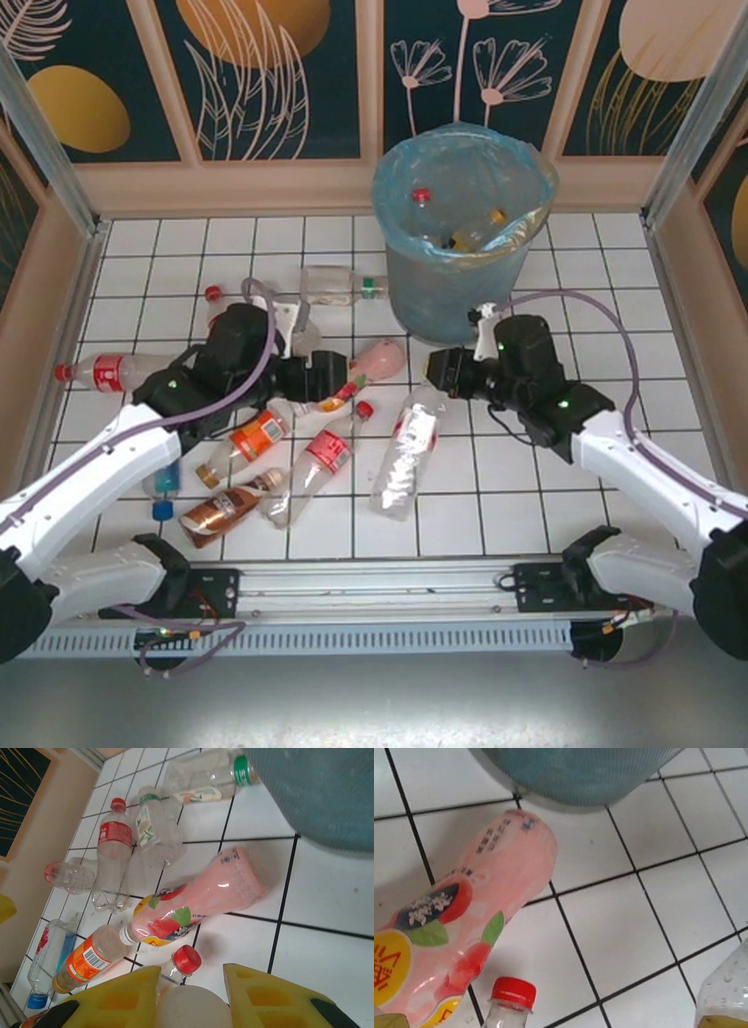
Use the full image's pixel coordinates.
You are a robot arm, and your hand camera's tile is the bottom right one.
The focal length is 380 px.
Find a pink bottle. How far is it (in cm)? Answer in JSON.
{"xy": [473, 903], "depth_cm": 24.2}
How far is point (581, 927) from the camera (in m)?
0.34
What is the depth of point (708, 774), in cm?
49.6
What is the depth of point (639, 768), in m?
0.33
